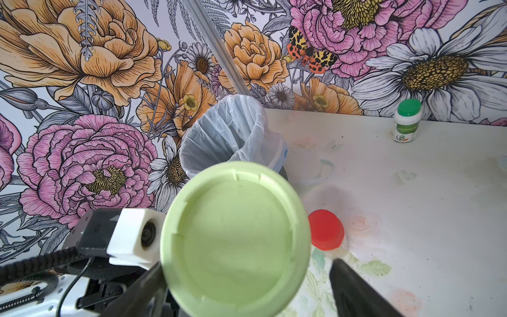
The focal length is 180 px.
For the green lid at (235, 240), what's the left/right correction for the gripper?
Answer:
8 mm to the left
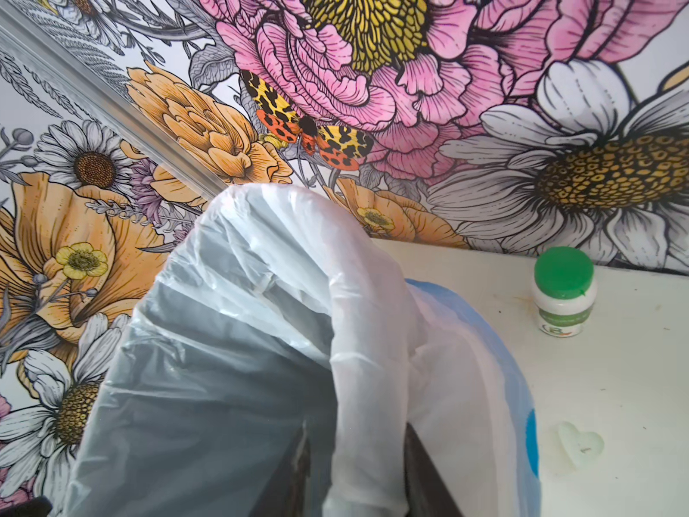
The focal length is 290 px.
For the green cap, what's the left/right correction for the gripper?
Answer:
176 mm to the right
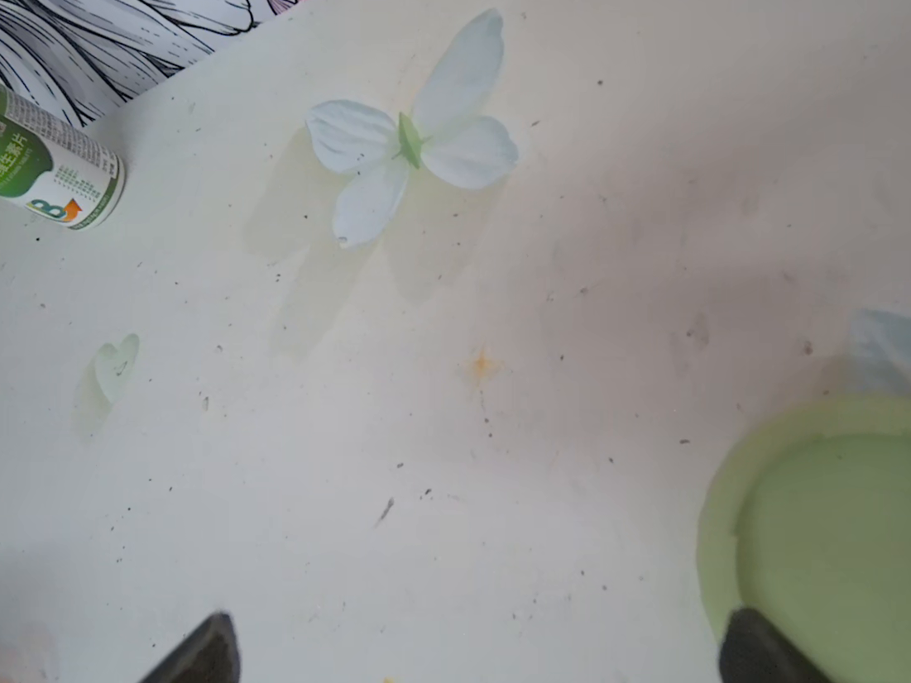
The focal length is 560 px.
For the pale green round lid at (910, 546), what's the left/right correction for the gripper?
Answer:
102 mm to the right
